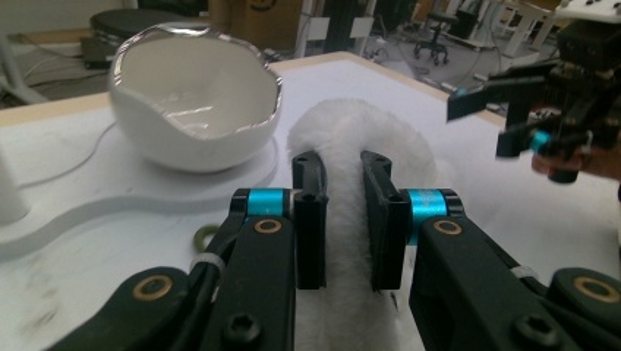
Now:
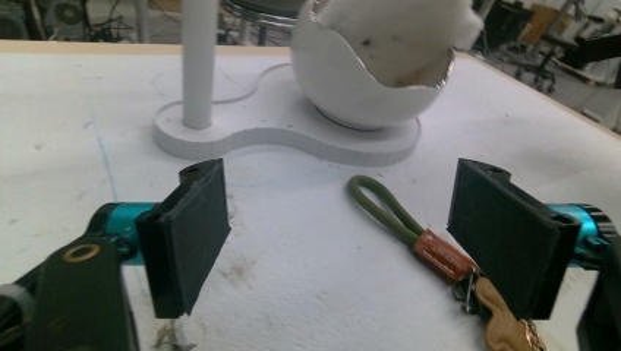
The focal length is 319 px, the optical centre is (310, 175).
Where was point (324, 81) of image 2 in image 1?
[147, 141]
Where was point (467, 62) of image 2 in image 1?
[345, 62]
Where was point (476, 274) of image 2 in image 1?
hidden
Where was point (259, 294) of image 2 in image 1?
out of view
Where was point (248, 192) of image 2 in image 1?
[76, 280]
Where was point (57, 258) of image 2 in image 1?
on the gripper
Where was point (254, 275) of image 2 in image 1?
out of view
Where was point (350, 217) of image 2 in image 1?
hidden
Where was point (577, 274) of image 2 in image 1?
hidden
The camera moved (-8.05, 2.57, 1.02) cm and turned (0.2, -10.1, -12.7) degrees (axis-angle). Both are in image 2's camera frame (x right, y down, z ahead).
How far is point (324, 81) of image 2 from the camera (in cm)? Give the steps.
Match in image 1: (147, 141)
Lens distortion: small
With the camera's turn undone = (147, 141) rotated by (-0.2, 10.1, 12.7) degrees = (223, 118)
Disparity in x = 223 - 324 = -101 px
Pixels from centre = 223 - 310 = -87 px
Depth = (focal length · move right - pixels from centre · move ahead) / disparity = (319 · (-8.05) - (-87) · 1.02) / (-101) = (-2567.95 - (-88.74)) / (-101) = -2479.21 / (-101) = 24.5 cm
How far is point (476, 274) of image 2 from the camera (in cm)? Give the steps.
Match in image 1: hidden, so can't triangulate
Estimated depth ≈ 18.6 cm
